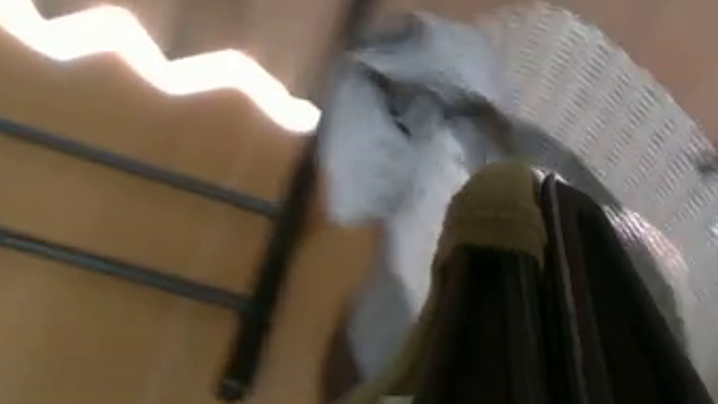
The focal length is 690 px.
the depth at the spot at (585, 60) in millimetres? The camera is 723 mm from the spot at (585, 60).
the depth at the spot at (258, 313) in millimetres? The camera is 823 mm from the spot at (258, 313).
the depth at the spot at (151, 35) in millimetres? The camera is 1050 mm from the spot at (151, 35).
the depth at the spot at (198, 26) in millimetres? The camera is 1048 mm from the spot at (198, 26).
